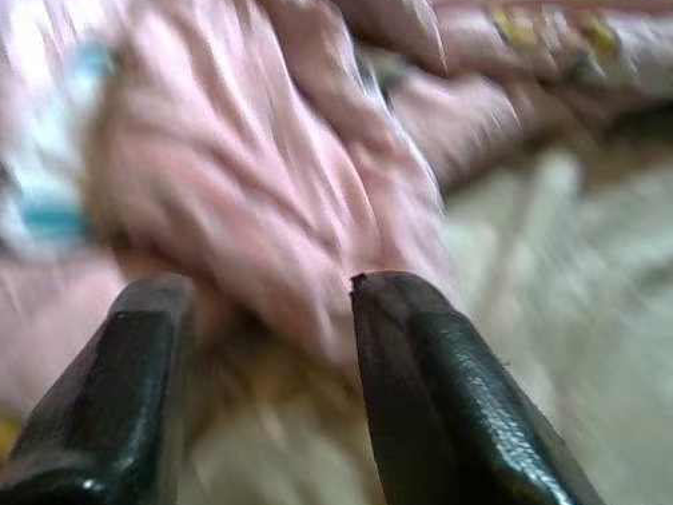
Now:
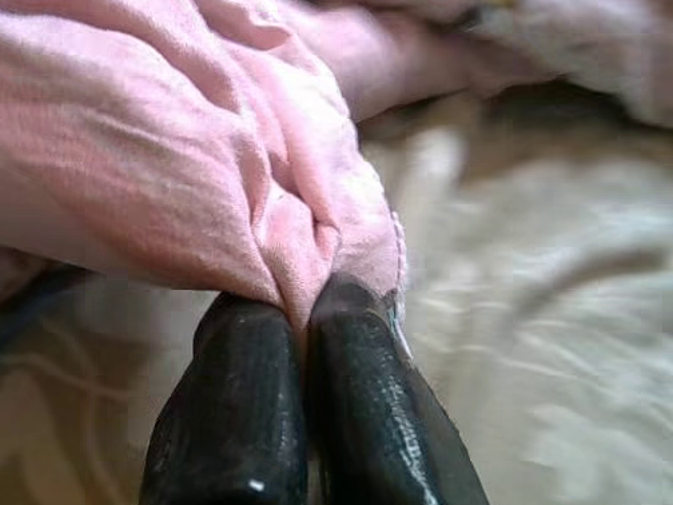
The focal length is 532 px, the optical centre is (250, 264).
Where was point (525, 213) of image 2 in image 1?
[645, 212]
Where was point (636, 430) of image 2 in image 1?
out of view
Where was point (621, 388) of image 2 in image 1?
out of view
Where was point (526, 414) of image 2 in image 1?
[655, 359]
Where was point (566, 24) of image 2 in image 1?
[667, 58]
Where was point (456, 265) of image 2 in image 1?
[583, 257]
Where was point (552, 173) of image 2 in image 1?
[671, 178]
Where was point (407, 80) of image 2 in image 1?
[526, 126]
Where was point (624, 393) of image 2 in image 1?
out of view
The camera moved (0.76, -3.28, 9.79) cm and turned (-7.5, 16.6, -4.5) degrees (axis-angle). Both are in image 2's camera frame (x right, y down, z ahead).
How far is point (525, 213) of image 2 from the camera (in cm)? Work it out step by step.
In image 1: (645, 212)
Lens distortion: too large to triangulate
Depth ~ 23.2 cm
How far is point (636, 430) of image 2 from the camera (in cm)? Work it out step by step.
In image 1: out of view, so can't triangulate
Depth ~ 19.7 cm
